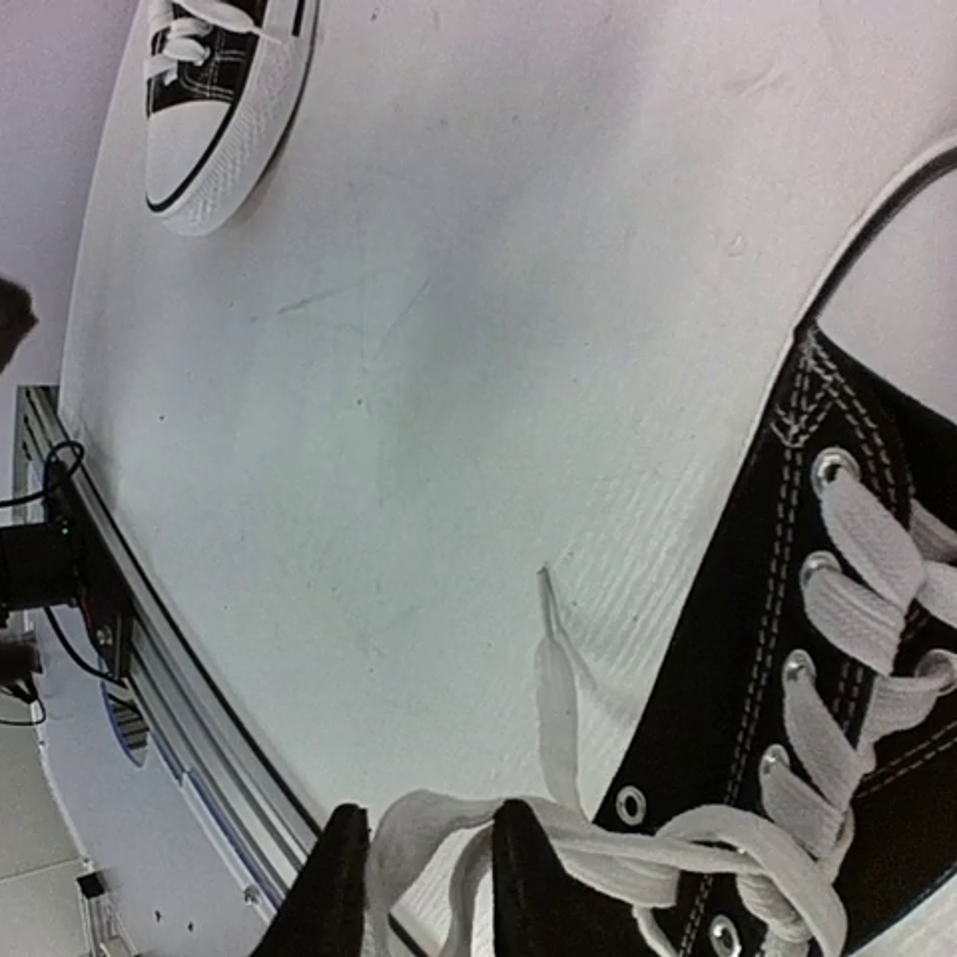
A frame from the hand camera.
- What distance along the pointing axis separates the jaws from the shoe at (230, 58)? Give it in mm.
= 233
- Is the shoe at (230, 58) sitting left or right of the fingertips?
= left
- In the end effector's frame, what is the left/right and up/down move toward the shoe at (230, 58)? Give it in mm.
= left by 87; up by 137
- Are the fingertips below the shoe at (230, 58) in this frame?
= yes
